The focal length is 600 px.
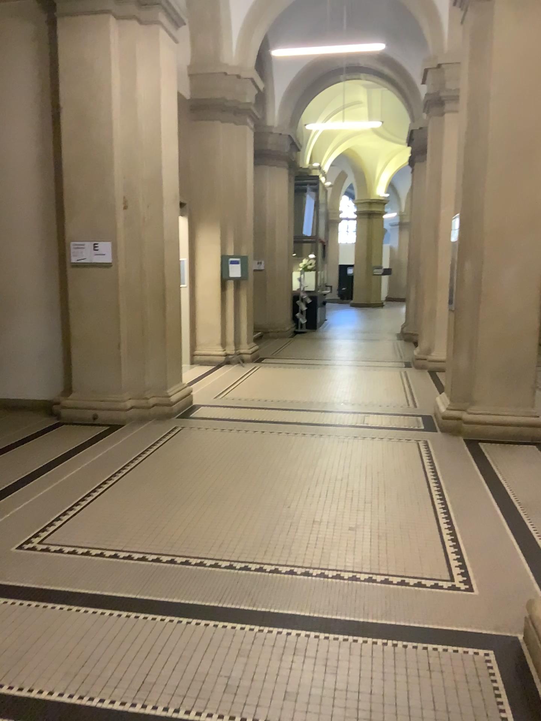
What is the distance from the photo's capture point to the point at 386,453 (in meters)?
4.91

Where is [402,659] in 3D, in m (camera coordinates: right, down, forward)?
(0.52, 1.20, 2.35)

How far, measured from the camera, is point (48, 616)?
2.64 metres

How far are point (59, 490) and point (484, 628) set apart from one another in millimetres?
2802

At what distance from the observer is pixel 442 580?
2.94 m

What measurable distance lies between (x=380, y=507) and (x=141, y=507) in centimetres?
153

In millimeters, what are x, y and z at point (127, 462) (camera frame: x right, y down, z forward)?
(-1113, 854, 4680)

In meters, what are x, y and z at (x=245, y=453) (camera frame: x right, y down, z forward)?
(-0.20, 0.83, 4.94)

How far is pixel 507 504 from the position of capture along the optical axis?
12.8 feet

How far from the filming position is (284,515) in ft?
12.2

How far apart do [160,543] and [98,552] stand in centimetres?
33

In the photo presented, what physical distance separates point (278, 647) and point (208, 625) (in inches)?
13.1

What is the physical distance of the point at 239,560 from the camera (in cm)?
314

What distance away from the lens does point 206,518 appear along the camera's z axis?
12.0 feet

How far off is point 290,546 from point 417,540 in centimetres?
72

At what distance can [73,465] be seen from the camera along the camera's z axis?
180 inches

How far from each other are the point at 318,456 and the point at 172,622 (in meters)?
2.44

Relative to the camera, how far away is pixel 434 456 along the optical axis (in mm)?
4832
